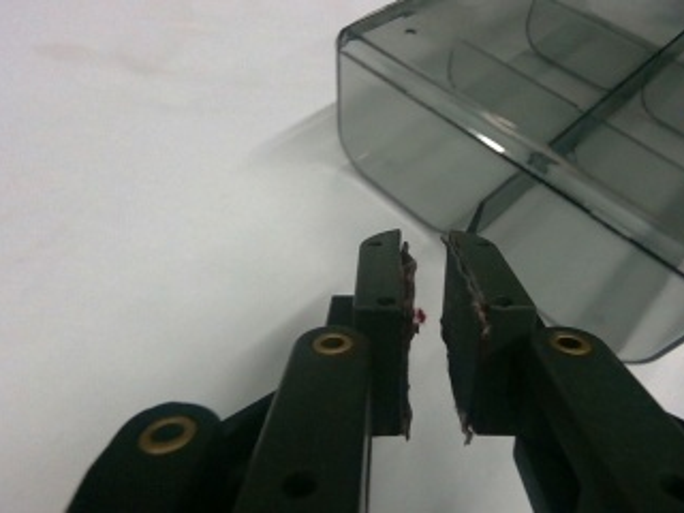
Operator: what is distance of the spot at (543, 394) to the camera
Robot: About 6.4 cm.
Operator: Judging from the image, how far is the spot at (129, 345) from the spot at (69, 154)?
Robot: About 8.3 cm.
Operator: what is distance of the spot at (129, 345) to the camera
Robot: About 13.2 cm.
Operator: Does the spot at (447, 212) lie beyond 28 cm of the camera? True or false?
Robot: False.
